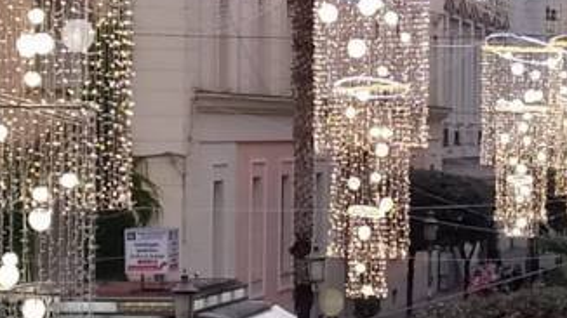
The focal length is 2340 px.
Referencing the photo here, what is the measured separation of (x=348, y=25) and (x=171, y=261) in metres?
4.81

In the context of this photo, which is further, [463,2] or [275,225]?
[463,2]

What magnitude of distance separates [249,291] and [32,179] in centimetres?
2410

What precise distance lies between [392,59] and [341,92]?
1.83 metres

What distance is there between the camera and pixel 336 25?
36.9 metres

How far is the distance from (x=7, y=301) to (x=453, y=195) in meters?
37.6

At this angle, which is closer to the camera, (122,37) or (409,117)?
(122,37)

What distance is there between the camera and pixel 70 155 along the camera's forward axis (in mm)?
22598

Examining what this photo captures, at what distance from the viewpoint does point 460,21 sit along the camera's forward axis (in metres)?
67.1

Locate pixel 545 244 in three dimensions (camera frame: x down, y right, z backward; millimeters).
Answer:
(1119, 3435, -30683)

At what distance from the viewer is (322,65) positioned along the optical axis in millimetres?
36033

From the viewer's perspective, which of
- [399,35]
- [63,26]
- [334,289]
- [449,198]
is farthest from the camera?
[449,198]

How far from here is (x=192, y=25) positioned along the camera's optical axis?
146ft

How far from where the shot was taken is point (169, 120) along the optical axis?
44.7 meters

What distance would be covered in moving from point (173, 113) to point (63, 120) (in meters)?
22.3

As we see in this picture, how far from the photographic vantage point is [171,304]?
34.1 m

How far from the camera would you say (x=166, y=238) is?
3670cm

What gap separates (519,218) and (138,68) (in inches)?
305

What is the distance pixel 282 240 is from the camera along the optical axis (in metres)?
52.4

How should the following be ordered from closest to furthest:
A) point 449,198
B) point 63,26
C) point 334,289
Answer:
point 63,26
point 334,289
point 449,198

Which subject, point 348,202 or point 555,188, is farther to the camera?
point 555,188

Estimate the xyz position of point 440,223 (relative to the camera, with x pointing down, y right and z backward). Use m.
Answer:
(1.56, 3.81, -56.67)

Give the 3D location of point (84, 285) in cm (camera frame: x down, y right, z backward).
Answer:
(126, -198, -2335)
